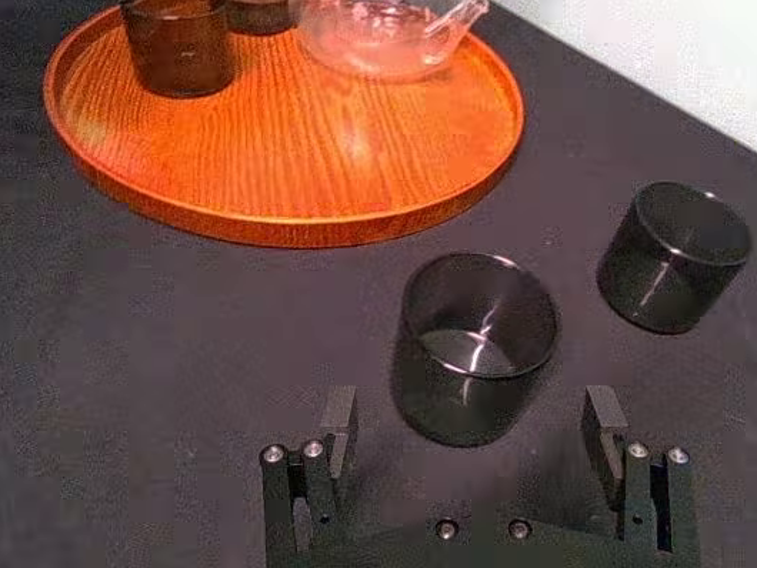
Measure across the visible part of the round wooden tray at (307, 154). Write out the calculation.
Real size ≈ 28.9 cm
Edges: (49, 116), (513, 151)
Apparent size = sqrt((513 - 49)^2 + (151 - 116)^2) = 465 px
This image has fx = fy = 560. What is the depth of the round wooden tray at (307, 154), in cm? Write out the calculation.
Depth = focal length * real size / apparent size = 560 * 28.9 / 465 = 34.8 cm
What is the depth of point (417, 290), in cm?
24.9
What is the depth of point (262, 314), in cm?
28.0
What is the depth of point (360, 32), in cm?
41.8
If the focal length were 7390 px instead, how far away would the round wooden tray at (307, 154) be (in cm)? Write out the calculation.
Depth = focal length * real size / apparent size = 7390 * 28.9 / 465 = 459.3 cm
